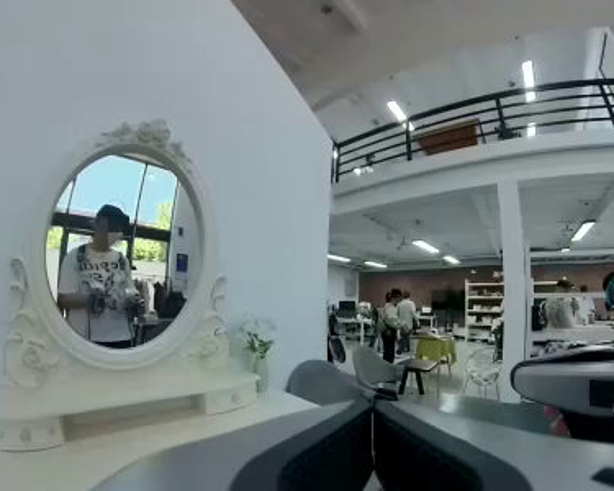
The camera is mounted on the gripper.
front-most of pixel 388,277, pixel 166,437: pixel 166,437
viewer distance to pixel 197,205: 82.6 centimetres
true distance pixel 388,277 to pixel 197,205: 462.7 centimetres
